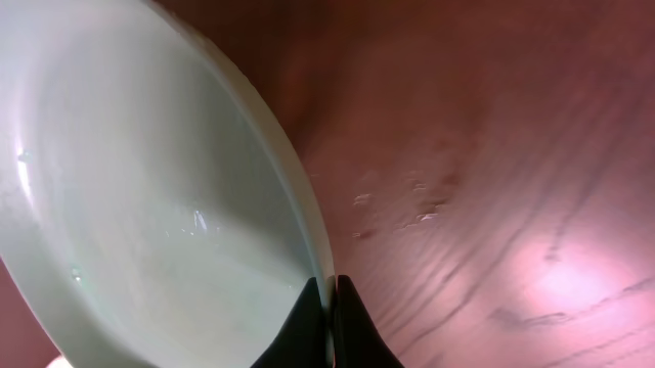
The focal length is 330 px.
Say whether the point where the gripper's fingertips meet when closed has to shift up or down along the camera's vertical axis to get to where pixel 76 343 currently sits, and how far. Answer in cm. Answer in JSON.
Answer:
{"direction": "down", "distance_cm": 4.4}

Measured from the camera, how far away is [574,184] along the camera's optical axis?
17.7cm

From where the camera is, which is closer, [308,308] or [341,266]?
[308,308]

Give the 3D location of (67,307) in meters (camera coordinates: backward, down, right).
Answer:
(-0.162, 0.061, -0.127)

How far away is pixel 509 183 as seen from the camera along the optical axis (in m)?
0.187

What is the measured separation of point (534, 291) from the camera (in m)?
0.200

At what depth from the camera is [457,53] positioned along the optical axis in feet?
0.575

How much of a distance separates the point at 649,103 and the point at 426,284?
151 mm

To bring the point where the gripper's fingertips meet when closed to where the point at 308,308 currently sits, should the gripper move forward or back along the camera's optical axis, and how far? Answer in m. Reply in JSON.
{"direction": "back", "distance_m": 0.022}

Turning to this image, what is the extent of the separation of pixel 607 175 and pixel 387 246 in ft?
0.412

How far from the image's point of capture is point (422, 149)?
195mm

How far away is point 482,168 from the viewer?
0.618 ft

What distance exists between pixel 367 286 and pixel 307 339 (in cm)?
18.1

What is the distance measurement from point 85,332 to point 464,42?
241mm

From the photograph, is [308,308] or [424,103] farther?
[424,103]

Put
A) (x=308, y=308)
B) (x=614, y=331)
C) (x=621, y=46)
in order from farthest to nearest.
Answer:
1. (x=614, y=331)
2. (x=621, y=46)
3. (x=308, y=308)

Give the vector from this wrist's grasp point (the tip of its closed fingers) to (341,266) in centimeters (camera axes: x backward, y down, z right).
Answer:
(-14.1, 2.4, 1.2)

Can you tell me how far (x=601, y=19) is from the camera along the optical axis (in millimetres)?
154

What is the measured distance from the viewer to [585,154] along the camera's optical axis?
17.2 cm

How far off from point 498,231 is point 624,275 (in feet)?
0.227

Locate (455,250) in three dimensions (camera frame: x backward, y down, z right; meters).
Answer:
(-0.207, 0.043, 0.082)

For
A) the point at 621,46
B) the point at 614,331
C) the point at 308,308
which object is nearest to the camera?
the point at 308,308

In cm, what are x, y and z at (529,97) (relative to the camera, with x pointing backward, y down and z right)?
(-17.2, -4.4, 10.7)

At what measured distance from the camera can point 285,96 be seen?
21.0 centimetres

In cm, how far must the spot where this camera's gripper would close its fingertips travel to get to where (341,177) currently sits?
12.6

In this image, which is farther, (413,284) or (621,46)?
(413,284)

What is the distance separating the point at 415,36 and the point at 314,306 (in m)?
0.158
